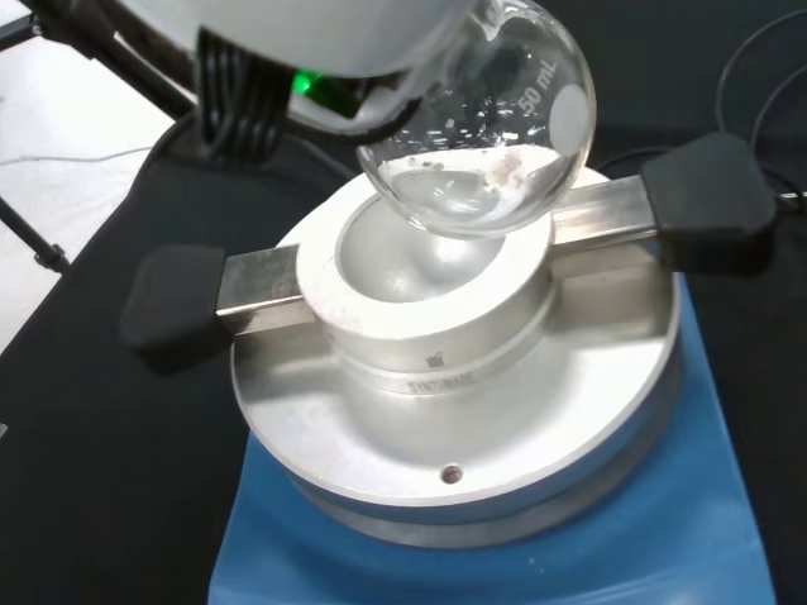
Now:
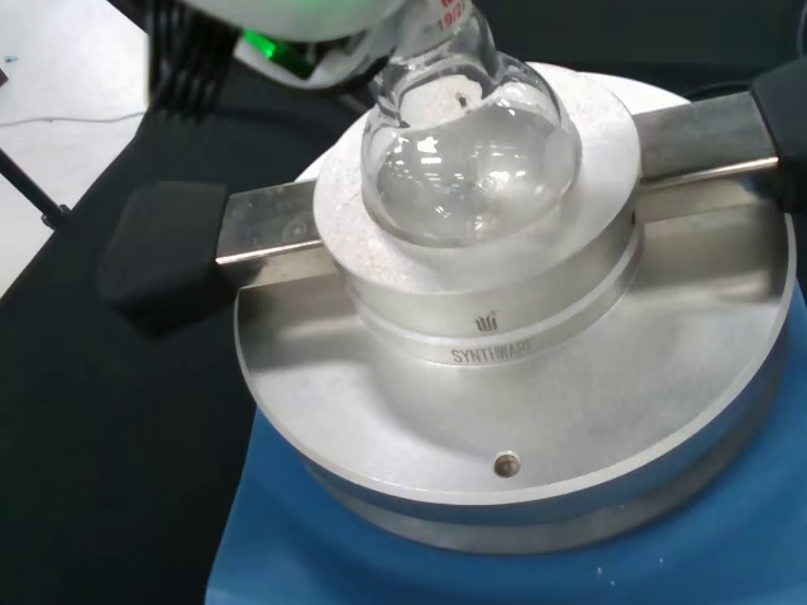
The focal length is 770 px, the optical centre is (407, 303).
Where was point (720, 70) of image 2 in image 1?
[649, 132]
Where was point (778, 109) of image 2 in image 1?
[659, 190]
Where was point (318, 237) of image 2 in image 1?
[300, 293]
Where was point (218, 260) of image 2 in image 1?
[218, 312]
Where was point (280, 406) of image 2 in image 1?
[270, 431]
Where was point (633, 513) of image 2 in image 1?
[554, 511]
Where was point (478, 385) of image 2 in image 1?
[431, 410]
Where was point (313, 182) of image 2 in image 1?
[295, 247]
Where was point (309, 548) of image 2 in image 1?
[295, 549]
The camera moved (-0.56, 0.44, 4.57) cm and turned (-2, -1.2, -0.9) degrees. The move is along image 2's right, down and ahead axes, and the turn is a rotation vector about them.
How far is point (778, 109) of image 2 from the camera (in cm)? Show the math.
Same point in image 1: (659, 190)
Lens distortion: small
Corrected for the turn = (659, 190) rotated by (2, 1.2, 0.9) degrees = (680, 166)
Disparity in x = 680 - 778 = -98 px
Pixels from centre = 680 - 407 = 273 px
Depth = (focal length * move right - pixels from centre * move ahead) / disparity = (770 * (-0.56) - 273 * 4.57) / (-98) = (-431.2 - 1247.61) / (-98) = -1678.81 / (-98) = 17.1 cm
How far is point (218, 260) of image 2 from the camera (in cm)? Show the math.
Same point in image 1: (218, 312)
Lens distortion: small
Corrected for the turn = (218, 312) rotated by (2, 1.2, 0.9) degrees = (235, 282)
Disparity in y = 282 - 260 = 22 px
Pixels from centre = 282 - 303 = -21 px
Depth = (focal length * move down - pixels from centre * move ahead) / disparity = (770 * 0.44 - (-21) * 4.57) / 22 = (338.8 - (-95.97)) / 22 = 434.77 / 22 = 19.8 cm
